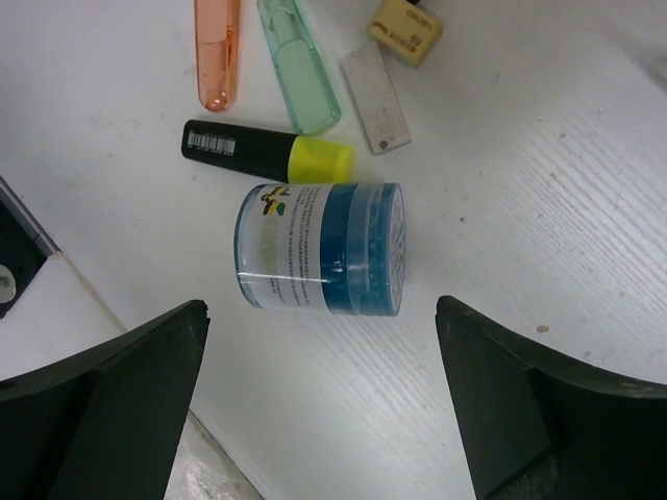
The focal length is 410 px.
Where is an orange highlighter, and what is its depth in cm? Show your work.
Pixel: (216, 16)
Edge pixels: (196, 55), (237, 55)
Size in the image = 237 - 196 = 41 px
True size: about 2.4 cm
Distance = focal length * true size / size in the image = 410 * 2.4 / 41 = 24.0 cm
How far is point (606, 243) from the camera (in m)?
0.200
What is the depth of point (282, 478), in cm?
26.4
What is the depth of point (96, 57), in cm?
26.6
